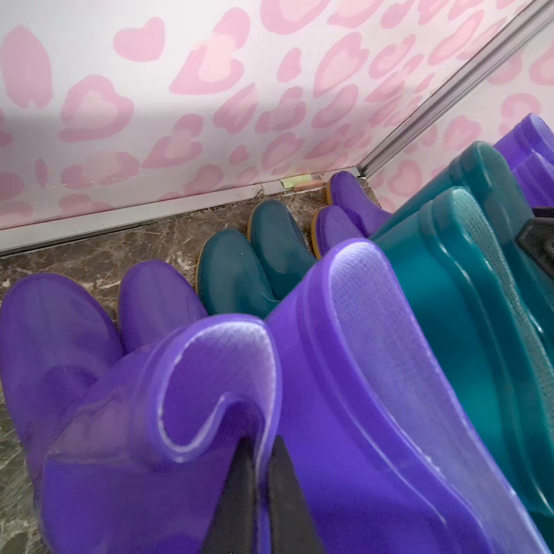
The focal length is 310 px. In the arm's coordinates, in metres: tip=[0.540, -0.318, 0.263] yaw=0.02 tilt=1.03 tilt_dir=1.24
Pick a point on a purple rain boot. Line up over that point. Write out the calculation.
Purple rain boot: pixel (160, 304)
Going straight down, the gripper lands at: (130, 446)
Gap right in the picture: about 0.000 m
Gap up in the picture: about 0.113 m
Picture right, in the arm's axes = (cos(yaw), sin(yaw)) = (cos(0.02), sin(0.02)) = (1.000, 0.020)
Picture up, in the arm's axes = (-sin(yaw), cos(yaw)) = (-0.020, 1.000)
Move = gap right * picture right + gap up * picture up = 0.000 * (1.000, 0.020) + 0.113 * (-0.020, 1.000) = (-0.002, 0.113) m
Target = tip + move = (0.540, -0.318) + (-0.002, 0.113) = (0.538, -0.205) m
Length of the move = sqrt((-0.002)^2 + 0.113^2) = 0.113 m
Lined up already (within 0.02 m)? 0.113 >= 0.02, so no
